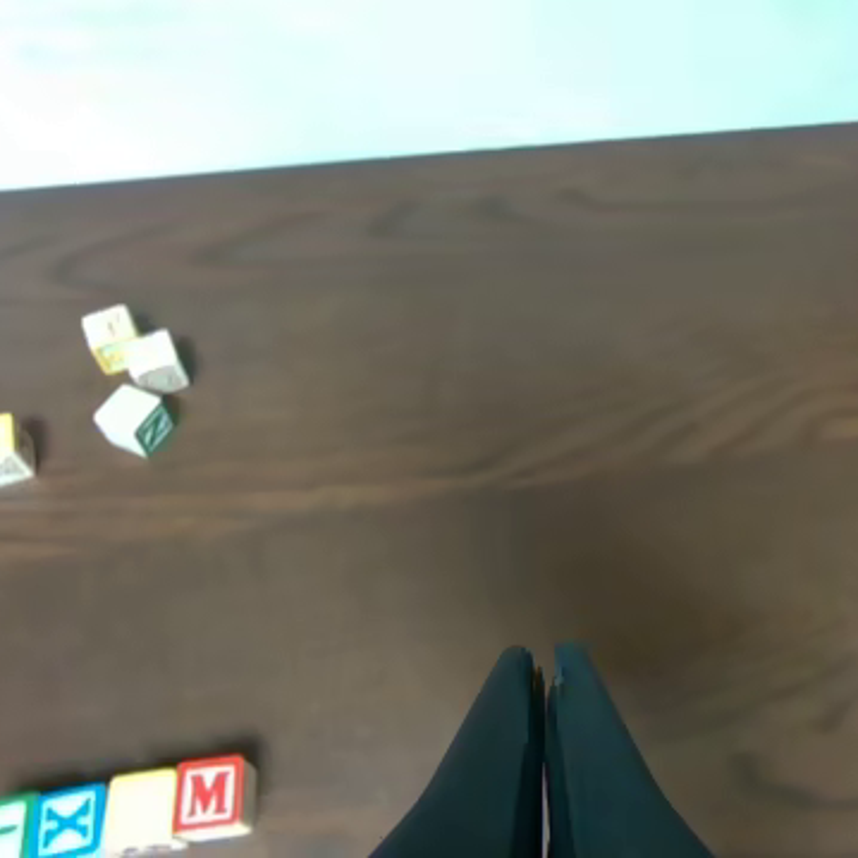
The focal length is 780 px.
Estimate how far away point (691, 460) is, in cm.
51.4
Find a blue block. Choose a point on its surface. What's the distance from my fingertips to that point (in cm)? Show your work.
Where the fingertips would meet: at (526, 709), depth ≈ 9.5 cm
Blue block: at (70, 809), depth ≈ 35.3 cm
Ahead = object depth - fingertip depth = 35.3 - 9.5 = 25.8 cm
Right of the fingertips ≈ -21.0 cm
Down from the fingertips ≈ 14.2 cm
Distance = sqrt(ahead^2 + right^2 + down^2) = sqrt(25.8^2 + (-21.0)^2 + 14.2^2) = 36.2 cm
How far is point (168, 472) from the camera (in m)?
0.49
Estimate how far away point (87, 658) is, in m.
0.42
